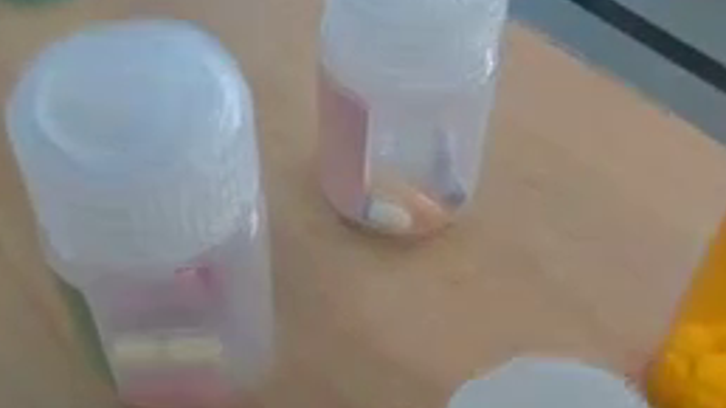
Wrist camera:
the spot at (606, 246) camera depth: 7.6 in
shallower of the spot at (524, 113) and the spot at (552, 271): The spot at (552, 271)
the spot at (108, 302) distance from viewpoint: 5.3 in
